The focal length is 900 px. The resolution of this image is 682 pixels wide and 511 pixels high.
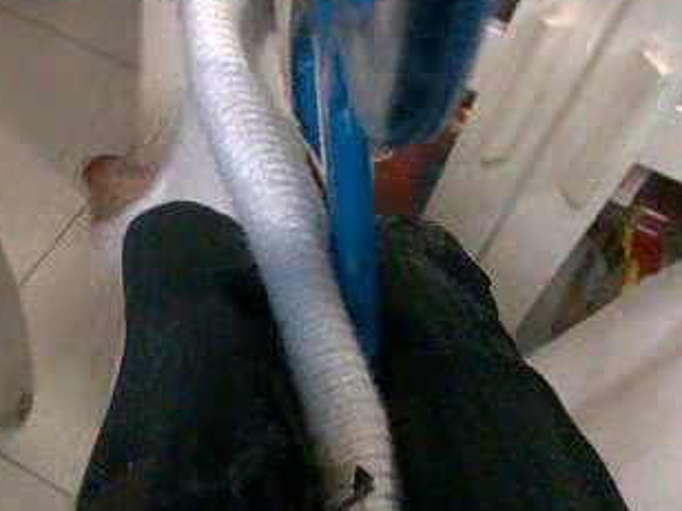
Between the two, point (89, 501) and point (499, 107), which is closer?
point (89, 501)

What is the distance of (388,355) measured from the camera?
7.2 cm

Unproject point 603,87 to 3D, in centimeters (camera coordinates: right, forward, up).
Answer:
(18.1, 64.2, 11.8)

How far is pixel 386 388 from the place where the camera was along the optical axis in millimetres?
70

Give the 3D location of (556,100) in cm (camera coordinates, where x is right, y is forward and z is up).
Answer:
(15.6, 67.1, 11.4)

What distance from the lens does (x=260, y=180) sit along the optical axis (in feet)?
0.26

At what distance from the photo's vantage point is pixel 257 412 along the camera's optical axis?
63mm

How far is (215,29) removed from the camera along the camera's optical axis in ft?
0.29

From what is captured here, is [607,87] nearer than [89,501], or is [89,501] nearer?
[89,501]

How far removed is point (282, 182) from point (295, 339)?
0.02m

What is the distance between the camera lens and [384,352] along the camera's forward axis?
0.238 feet

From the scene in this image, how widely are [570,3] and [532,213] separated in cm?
19.0

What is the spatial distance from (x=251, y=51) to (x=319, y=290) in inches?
1.20

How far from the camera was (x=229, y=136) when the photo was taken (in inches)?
3.22

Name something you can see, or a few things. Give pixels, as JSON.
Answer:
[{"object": "blue hanger", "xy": [324, 67]}]

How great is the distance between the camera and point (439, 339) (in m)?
0.07
